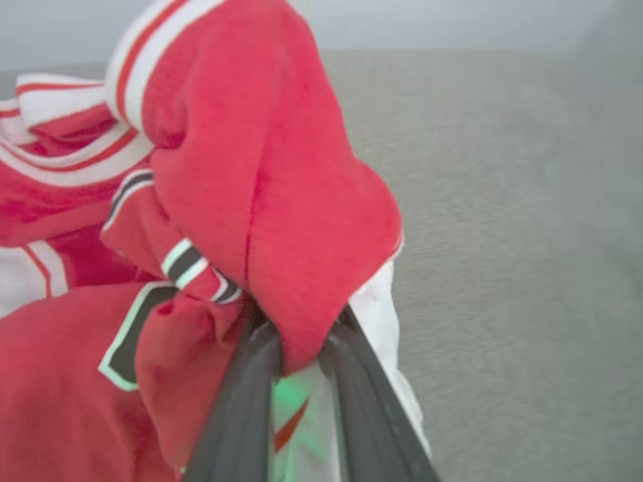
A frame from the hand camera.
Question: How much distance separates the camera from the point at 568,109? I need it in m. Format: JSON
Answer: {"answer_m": 0.339}

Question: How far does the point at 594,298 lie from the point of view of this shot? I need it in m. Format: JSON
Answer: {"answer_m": 0.247}

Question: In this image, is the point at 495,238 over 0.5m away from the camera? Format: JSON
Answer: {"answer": false}

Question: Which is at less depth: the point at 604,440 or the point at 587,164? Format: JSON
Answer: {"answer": "point at 604,440"}

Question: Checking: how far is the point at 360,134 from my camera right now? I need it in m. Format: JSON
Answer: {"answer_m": 0.274}

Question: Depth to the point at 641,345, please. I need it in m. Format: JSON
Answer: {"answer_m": 0.239}

